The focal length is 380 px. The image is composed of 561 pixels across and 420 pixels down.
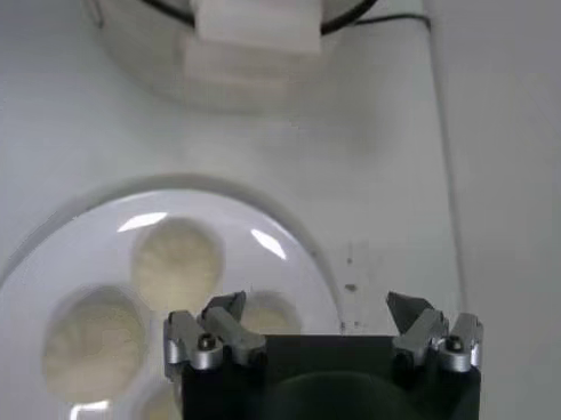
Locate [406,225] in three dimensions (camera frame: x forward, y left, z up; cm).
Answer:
(41.8, -14.3, -1.8)

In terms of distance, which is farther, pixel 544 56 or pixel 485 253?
pixel 485 253

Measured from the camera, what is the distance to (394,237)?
0.413 m

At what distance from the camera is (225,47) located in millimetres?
331

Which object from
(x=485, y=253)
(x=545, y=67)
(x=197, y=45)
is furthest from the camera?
(x=485, y=253)

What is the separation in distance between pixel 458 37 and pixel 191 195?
403 mm

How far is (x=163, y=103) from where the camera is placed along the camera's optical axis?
38.7cm

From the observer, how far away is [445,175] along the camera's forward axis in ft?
1.444

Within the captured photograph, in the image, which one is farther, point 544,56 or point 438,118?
point 438,118

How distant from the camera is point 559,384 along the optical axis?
363mm

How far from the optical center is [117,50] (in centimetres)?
38.7

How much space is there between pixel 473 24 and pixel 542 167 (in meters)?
0.220

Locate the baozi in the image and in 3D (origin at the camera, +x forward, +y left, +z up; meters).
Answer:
(176,261), at (0.359, 0.098, -0.049)

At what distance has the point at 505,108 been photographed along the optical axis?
43.0 centimetres

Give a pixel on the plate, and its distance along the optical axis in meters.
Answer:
(45, 268), 0.329 meters

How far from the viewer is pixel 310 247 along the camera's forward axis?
388mm

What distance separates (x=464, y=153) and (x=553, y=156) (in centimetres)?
9.9

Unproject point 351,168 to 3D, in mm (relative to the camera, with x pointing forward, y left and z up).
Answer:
(416, -80, 47)

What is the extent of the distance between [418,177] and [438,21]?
217 millimetres
